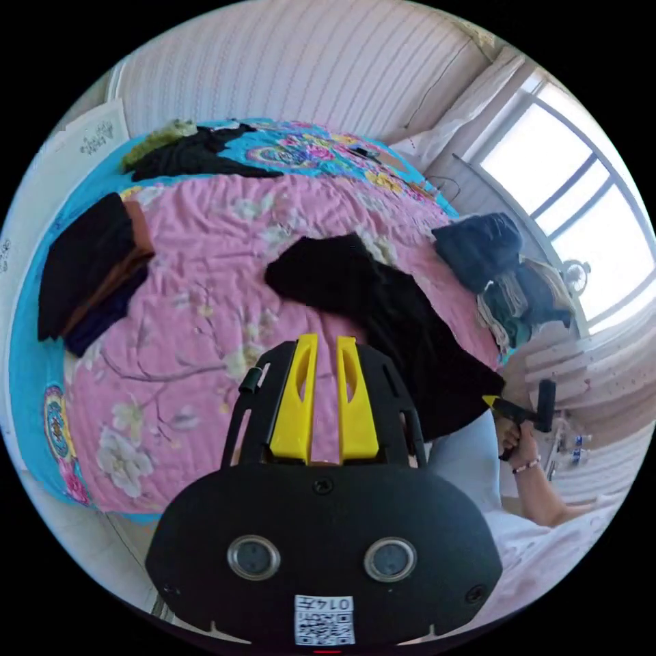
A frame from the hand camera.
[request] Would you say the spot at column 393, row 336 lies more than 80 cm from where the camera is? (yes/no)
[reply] No
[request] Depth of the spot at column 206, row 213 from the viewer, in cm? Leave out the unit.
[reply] 37.6
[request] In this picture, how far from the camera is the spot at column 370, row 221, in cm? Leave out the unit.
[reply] 57.5
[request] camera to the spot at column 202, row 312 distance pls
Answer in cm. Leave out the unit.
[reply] 29.9
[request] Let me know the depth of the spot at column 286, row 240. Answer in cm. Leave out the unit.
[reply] 43.6
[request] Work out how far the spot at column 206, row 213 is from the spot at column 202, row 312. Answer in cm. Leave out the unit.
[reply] 29.8
